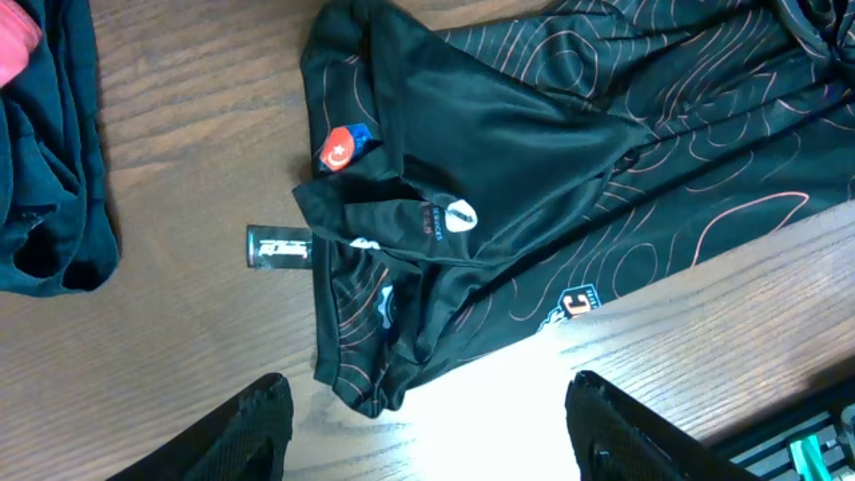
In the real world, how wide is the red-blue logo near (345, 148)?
roughly 2.6 cm
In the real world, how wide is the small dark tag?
roughly 3.0 cm
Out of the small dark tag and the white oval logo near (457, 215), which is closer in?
The white oval logo, I think.
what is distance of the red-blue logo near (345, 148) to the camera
Around 28.8 cm.
